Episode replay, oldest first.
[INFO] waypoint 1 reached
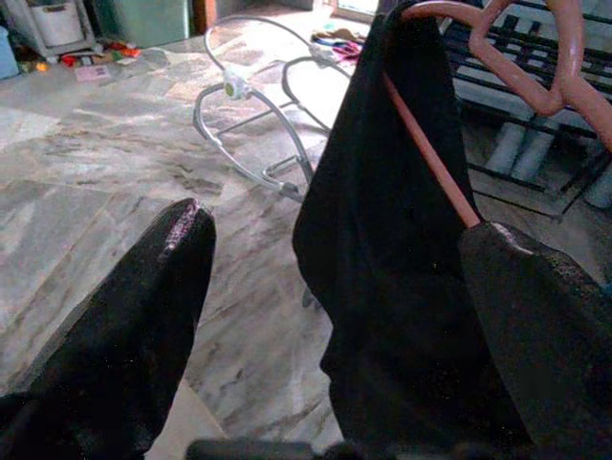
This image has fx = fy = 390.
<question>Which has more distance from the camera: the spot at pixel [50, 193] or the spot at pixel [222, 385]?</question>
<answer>The spot at pixel [50, 193] sits farther back.</answer>
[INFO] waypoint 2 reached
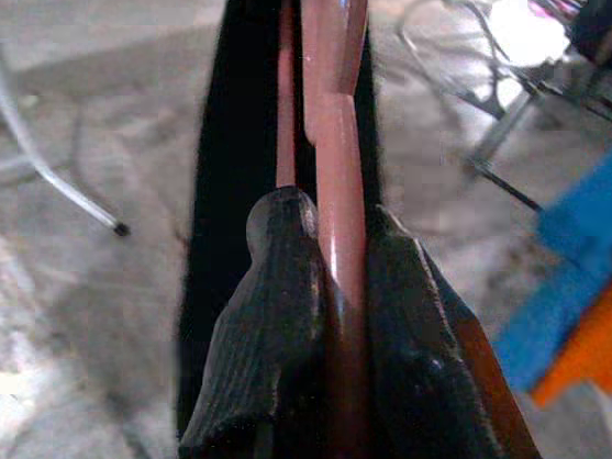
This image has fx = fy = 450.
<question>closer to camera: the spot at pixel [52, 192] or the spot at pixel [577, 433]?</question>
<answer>The spot at pixel [577, 433] is closer.</answer>
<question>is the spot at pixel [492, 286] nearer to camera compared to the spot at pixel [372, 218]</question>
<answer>no</answer>
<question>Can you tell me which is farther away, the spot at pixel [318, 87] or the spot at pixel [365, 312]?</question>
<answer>Farther: the spot at pixel [318, 87]</answer>
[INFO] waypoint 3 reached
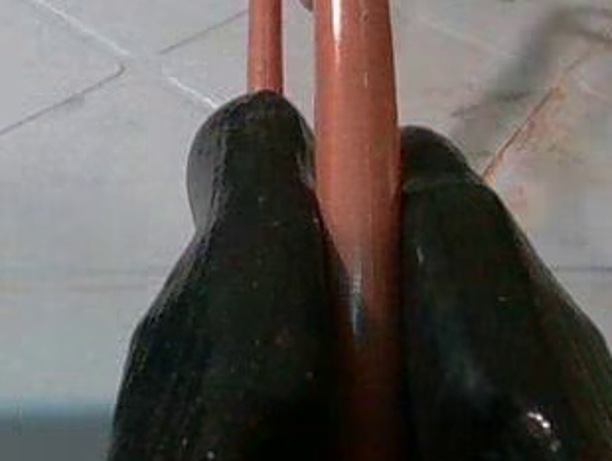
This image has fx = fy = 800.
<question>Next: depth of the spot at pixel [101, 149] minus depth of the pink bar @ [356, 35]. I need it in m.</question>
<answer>0.113 metres.</answer>
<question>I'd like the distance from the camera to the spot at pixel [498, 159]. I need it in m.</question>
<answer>It's roughly 0.228 metres from the lens.</answer>
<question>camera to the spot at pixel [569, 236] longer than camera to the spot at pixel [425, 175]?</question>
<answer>yes</answer>
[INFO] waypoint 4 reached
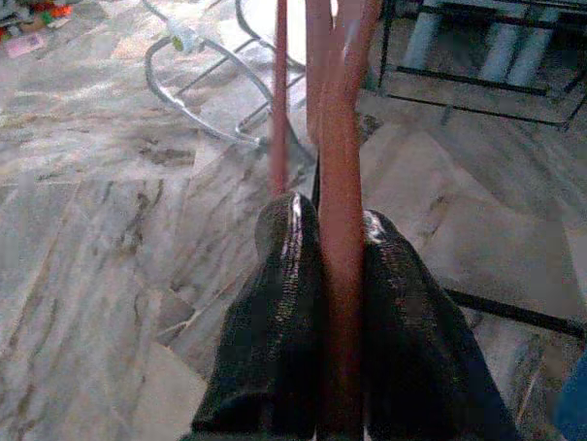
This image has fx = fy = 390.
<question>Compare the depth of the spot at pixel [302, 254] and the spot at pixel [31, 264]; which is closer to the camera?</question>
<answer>The spot at pixel [302, 254] sits closer.</answer>
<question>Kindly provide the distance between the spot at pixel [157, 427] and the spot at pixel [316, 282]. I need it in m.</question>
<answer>It's about 0.775 metres.</answer>
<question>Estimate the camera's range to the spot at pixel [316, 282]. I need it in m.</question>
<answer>Looks like 0.064 metres.</answer>
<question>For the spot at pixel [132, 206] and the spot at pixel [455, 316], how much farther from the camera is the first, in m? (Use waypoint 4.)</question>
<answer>Approximately 0.927 metres.</answer>
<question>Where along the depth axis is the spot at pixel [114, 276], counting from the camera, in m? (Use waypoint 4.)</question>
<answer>Looks like 0.880 metres.</answer>
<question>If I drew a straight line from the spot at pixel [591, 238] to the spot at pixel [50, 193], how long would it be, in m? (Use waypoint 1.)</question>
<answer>Roughly 1.591 metres in a straight line.</answer>
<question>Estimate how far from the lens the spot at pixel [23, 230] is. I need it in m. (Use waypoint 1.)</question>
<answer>0.986 metres.</answer>
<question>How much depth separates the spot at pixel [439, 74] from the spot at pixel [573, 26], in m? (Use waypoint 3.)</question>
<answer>It's 0.043 metres farther away.</answer>
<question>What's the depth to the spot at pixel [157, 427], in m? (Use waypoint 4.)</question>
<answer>About 0.706 metres from the camera.</answer>
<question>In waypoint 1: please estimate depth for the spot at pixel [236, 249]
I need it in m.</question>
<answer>About 1.011 metres.</answer>
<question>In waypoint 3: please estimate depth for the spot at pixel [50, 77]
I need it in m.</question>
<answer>About 0.224 metres.</answer>
